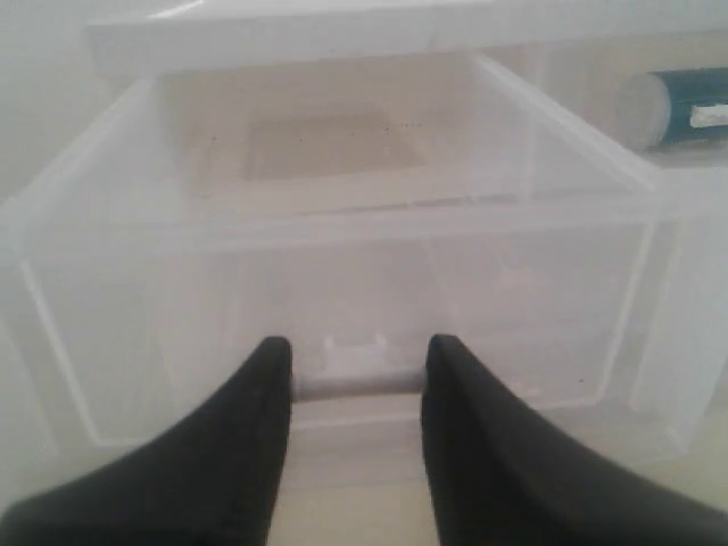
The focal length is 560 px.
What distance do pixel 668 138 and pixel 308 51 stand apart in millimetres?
184

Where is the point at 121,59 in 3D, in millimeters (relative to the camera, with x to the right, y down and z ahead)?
(-89, -70, 209)

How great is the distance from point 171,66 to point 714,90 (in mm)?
254

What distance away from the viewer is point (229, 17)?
0.208m

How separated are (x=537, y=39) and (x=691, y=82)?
9.8 centimetres

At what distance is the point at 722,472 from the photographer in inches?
10.09

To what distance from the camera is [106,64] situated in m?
0.210

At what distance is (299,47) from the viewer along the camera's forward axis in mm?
216

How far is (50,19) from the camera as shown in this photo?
40.0 cm

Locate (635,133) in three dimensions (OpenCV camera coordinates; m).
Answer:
(0.136, -0.057, 0.282)

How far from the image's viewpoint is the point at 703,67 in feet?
0.908

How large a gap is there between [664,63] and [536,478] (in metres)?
0.273

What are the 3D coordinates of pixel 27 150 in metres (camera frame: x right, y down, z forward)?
(-0.260, -0.076, 0.441)

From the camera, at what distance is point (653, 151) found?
28.3cm

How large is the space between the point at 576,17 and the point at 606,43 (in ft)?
0.132

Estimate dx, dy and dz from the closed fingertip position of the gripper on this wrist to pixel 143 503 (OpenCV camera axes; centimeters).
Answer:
(-2.4, -0.5, -6.1)

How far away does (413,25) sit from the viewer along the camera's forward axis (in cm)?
22.0

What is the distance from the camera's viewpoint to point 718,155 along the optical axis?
0.942 feet

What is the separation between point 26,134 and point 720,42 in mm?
462
